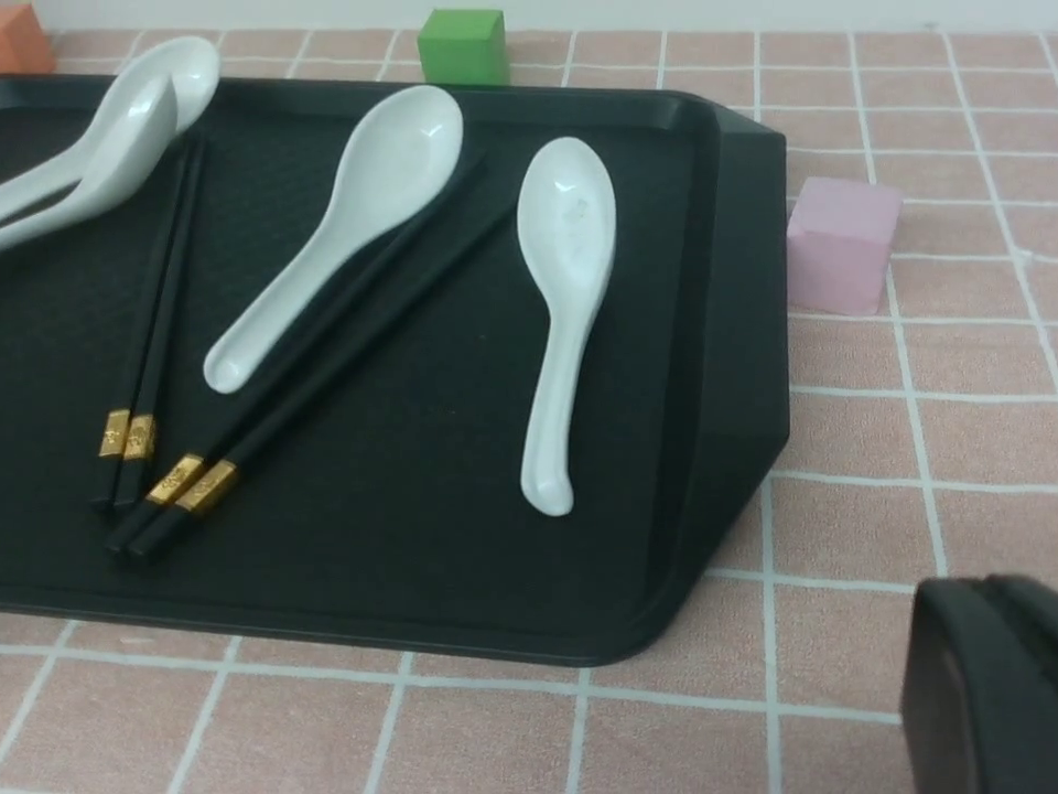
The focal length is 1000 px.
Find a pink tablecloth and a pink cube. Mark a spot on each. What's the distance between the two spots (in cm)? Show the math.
Pink tablecloth: at (1013, 363), depth ≈ 34.6 cm
Pink cube: at (840, 260), depth ≈ 35.5 cm
Offset in the image plane ≈ 6.8 cm
Depth offset = 35.5 − 34.6 = 0.9 cm
Distance = √(offset in the image plane² + depth offset²) = √(6.8² + 0.9²) = 6.9 cm
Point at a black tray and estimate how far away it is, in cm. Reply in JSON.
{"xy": [737, 332], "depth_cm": 31.6}
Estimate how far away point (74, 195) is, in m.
0.429
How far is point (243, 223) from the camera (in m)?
0.430
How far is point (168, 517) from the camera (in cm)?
31.4
